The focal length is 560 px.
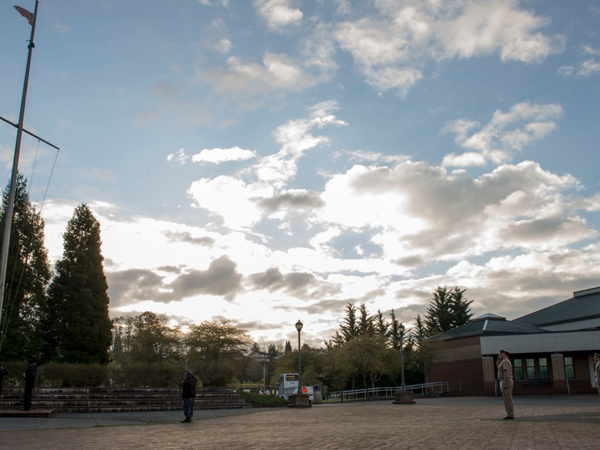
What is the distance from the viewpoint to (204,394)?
29567 millimetres

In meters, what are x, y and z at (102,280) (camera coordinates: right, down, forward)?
(-14.30, 4.05, 41.55)

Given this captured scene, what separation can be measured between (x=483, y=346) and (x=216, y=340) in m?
21.7

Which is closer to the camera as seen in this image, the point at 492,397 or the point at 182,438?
the point at 182,438

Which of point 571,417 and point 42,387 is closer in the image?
point 571,417

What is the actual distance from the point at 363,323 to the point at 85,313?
4449 cm

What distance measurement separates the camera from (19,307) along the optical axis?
35225 mm

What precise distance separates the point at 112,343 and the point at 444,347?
28.9m

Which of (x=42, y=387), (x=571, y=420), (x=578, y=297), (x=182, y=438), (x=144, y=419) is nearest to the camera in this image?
(x=182, y=438)

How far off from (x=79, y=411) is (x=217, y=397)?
8097 mm

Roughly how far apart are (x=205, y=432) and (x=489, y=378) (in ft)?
115

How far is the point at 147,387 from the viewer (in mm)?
28244

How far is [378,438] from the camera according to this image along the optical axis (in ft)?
38.2

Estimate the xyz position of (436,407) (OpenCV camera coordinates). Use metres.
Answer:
(6.60, 8.81, 26.80)

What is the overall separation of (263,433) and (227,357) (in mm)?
33037

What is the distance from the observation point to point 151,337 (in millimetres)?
42612

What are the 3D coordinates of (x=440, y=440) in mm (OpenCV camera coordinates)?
(2710, 4159, 10698)

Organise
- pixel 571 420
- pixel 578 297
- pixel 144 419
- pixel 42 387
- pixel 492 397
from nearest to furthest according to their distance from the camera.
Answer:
pixel 571 420 → pixel 144 419 → pixel 42 387 → pixel 492 397 → pixel 578 297

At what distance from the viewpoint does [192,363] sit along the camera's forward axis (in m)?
45.3

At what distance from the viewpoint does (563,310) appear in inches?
2329

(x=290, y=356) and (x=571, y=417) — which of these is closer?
(x=571, y=417)

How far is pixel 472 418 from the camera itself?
17772 mm

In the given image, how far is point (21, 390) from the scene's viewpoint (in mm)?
24322
